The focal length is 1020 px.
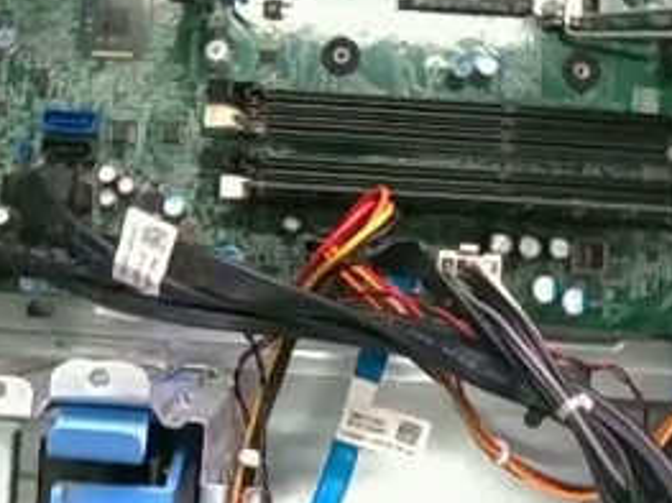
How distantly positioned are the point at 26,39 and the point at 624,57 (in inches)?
7.36

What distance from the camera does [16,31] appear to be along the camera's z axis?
0.315 meters

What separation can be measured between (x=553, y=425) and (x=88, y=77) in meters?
0.185

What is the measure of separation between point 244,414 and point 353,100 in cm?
10.5

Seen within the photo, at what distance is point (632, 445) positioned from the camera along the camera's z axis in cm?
25.3

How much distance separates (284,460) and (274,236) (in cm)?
7.4

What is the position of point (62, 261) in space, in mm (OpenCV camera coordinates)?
(-70, 3, 255)

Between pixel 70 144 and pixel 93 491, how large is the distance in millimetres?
161

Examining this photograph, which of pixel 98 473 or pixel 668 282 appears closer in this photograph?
pixel 98 473

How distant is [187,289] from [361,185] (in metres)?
0.082

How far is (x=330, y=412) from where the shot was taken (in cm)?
33.0

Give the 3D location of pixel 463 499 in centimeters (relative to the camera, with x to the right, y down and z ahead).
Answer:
(4.2, 8.1, 33.2)

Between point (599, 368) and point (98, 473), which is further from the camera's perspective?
point (599, 368)

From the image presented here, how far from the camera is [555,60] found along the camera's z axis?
1.064ft

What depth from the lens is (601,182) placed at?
312 millimetres

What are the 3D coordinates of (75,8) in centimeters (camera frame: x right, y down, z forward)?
(-8.2, -7.6, 31.7)

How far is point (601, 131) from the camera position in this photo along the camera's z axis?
316mm

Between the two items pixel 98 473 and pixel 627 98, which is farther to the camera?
pixel 627 98

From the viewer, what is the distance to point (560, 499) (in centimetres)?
33.3

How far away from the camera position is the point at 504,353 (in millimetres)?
262

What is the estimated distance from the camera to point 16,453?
17.7 cm
